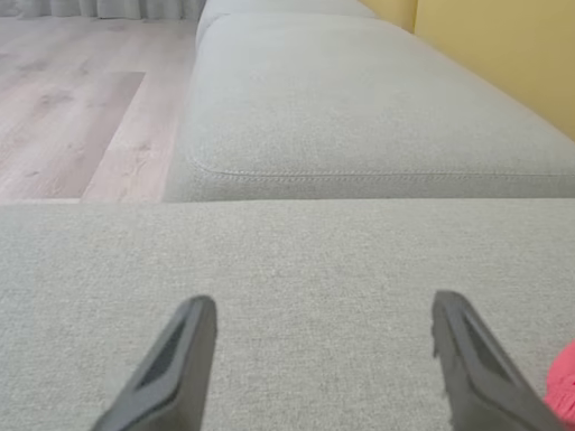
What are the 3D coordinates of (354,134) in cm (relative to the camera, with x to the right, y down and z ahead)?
(8.5, -10.0, 69.1)

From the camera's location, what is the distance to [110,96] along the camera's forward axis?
6.874 ft

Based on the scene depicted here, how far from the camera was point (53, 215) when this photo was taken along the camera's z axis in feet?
1.500

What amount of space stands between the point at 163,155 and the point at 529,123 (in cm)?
107.4

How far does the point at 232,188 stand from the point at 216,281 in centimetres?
28.9

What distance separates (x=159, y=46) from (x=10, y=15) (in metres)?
1.353

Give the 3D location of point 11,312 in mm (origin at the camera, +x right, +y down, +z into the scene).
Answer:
(-162, 58, 326)

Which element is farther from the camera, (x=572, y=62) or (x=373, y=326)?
(x=572, y=62)

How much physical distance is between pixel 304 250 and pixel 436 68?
742 millimetres

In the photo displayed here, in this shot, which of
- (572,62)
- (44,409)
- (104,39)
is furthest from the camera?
(104,39)

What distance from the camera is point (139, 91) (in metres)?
2.169

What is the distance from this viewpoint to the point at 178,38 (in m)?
3.147

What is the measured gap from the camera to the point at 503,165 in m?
0.668

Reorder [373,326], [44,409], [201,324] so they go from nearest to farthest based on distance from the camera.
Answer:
[201,324]
[44,409]
[373,326]

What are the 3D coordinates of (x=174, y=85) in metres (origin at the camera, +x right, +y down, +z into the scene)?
(-0.446, -0.515, 2.257)

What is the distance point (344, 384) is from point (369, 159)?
0.421 meters

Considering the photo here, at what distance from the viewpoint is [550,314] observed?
0.318m

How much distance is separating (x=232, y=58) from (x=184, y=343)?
100.0 cm

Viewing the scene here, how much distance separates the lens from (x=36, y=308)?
1.080 ft

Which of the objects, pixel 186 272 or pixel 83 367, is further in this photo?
pixel 186 272

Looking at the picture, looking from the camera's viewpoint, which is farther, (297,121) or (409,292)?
(297,121)

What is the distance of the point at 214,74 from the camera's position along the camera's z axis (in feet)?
3.159

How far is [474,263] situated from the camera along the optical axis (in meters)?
0.370
